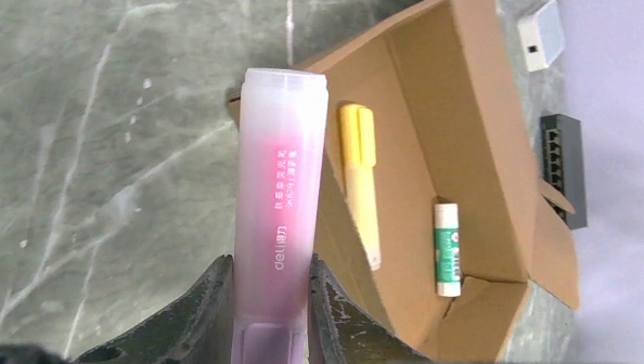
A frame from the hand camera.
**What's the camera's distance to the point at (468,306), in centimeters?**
42.5

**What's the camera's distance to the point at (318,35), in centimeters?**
33.2

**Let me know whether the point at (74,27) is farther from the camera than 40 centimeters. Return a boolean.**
false

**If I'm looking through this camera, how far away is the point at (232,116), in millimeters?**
269

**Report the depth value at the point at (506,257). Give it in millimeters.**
425

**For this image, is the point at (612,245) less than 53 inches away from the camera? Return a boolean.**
true

